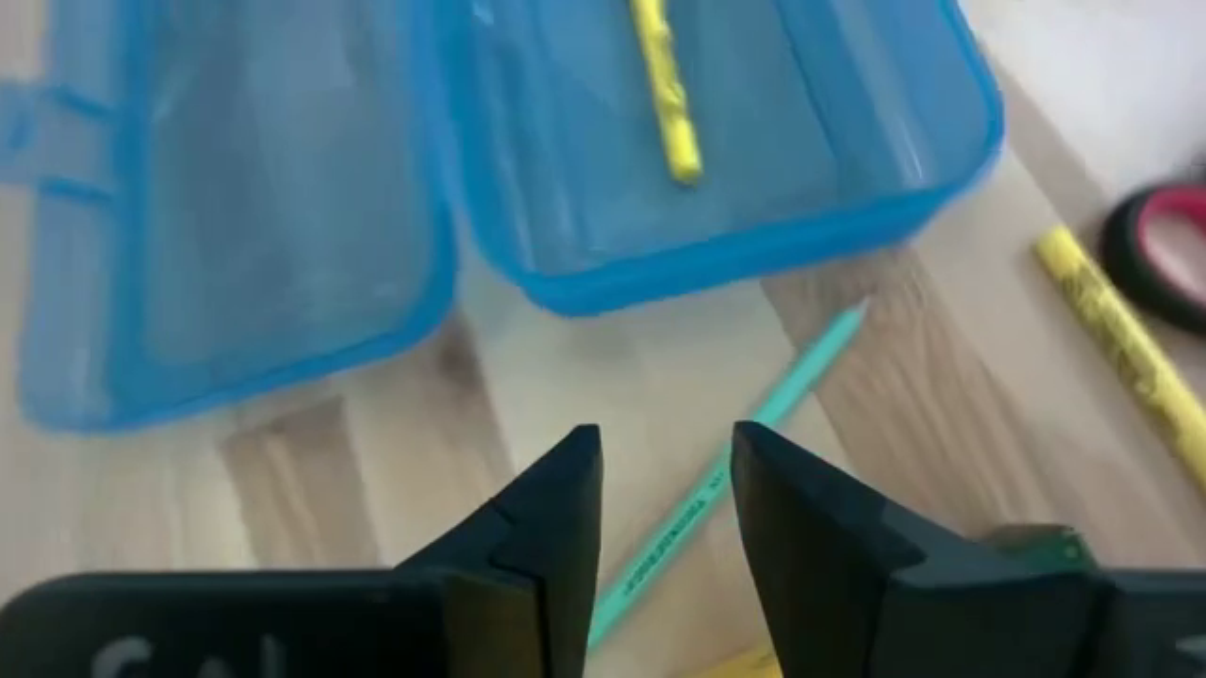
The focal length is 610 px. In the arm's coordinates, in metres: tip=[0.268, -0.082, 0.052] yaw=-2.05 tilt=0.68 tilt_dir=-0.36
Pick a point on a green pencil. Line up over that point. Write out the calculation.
Green pencil: at (647, 565)
Going straight down, the gripper lands at: (669, 487)
Gap right in the picture: about -0.007 m
Gap up in the picture: about -0.022 m
Picture right, in the arm's axes = (cos(yaw), sin(yaw)) = (cos(-2.05), sin(-2.05)) = (-0.461, -0.887)
Picture up, in the arm's axes = (-sin(yaw), cos(yaw)) = (0.887, -0.461)
Move = gap right * picture right + gap up * picture up = -0.007 * (-0.461, -0.887) + (-0.022) * (0.887, -0.461) = (-0.016, 0.016) m
Goal = tip + move = (0.268, -0.082) + (-0.016, 0.016) = (0.252, -0.066) m
Distance to move = sqrt((-0.016)^2 + 0.016^2) = 0.023 m
Lined up before moving (within 0.02 m)? 0.023 >= 0.02, so no
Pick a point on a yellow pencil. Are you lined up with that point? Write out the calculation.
Yellow pencil: at (1144, 368)
Going straight down, the gripper lands at: (669, 487)
Gap right in the picture: about 0.130 m
Gap up in the picture: about 0.028 m
Picture right, in the arm's axes = (cos(yaw), sin(yaw)) = (cos(-2.05), sin(-2.05)) = (-0.461, -0.887)
Picture up, in the arm's axes = (-sin(yaw), cos(yaw)) = (0.887, -0.461)
Move = gap right * picture right + gap up * picture up = 0.130 * (-0.461, -0.887) + 0.028 * (0.887, -0.461) = (-0.035, -0.128) m
Goal = tip + move = (0.268, -0.082) + (-0.035, -0.128) = (0.233, -0.210) m
Distance to move = sqrt((-0.035)^2 + (-0.128)^2) = 0.133 m
Lined up (within 0.02 m)? 0.133 >= 0.02, so no
